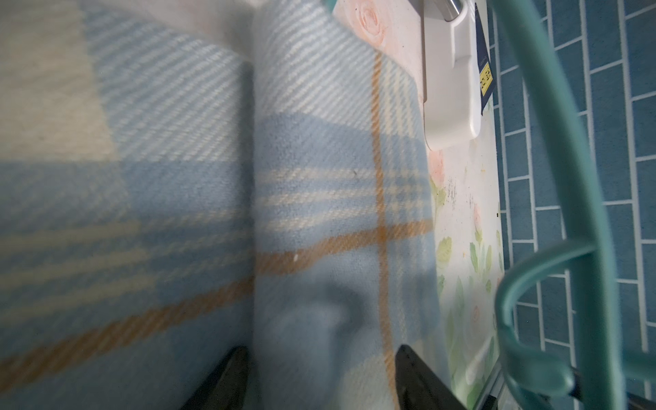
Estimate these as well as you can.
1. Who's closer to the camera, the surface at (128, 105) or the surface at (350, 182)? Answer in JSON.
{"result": "surface at (128, 105)"}
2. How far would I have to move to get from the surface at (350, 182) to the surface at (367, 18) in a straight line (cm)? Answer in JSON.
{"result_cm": 15.6}
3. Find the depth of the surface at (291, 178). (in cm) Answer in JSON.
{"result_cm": 8.5}
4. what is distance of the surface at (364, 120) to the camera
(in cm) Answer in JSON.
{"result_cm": 10.8}
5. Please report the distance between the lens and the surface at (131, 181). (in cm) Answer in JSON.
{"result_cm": 6.5}
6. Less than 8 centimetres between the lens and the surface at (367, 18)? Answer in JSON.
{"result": false}
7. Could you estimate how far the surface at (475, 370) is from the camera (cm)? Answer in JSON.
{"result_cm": 32.9}
